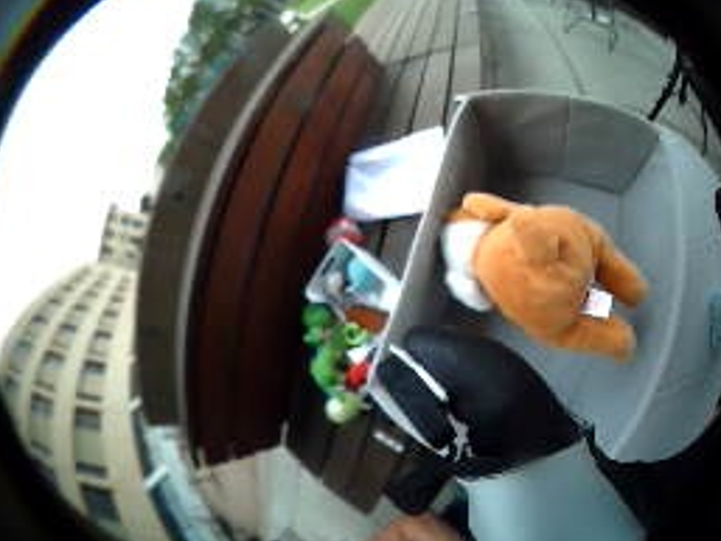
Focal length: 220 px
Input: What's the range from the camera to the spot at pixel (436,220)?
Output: 22.7 centimeters
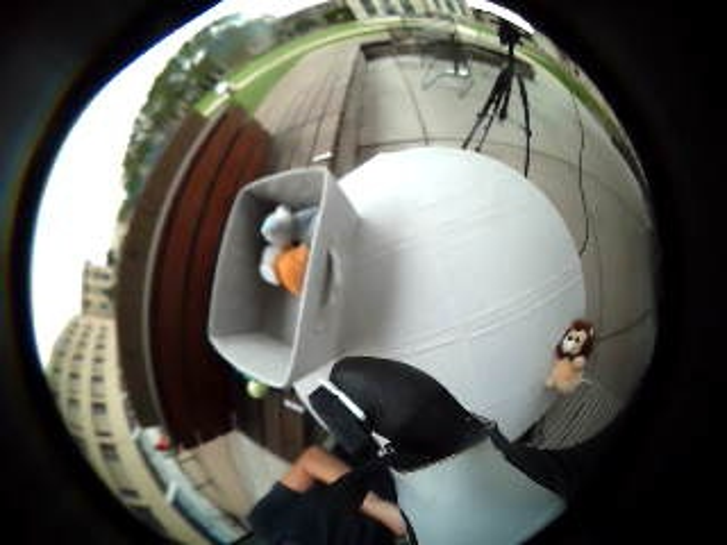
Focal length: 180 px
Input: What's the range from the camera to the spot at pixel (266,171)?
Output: 109.1 centimeters
